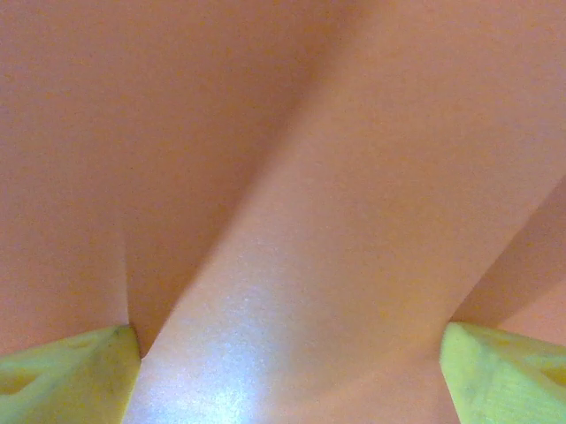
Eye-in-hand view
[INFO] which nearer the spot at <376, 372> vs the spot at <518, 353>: the spot at <518, 353>
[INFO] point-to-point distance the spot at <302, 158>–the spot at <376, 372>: 6 centimetres
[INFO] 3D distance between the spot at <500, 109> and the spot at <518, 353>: 5 centimetres
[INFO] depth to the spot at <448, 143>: 8 centimetres
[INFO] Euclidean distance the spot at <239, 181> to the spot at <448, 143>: 5 centimetres
